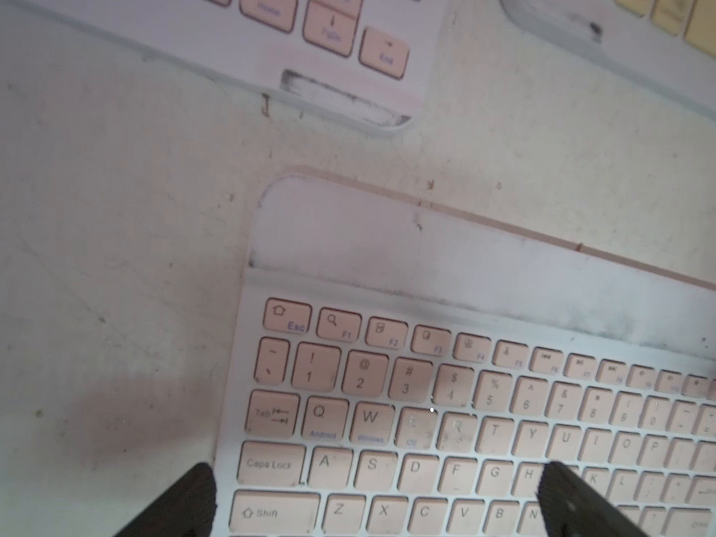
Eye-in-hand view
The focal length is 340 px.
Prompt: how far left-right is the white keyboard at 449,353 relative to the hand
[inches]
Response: 1.1 in right

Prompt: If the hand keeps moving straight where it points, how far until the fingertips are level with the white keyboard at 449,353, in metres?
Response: 0.039 m

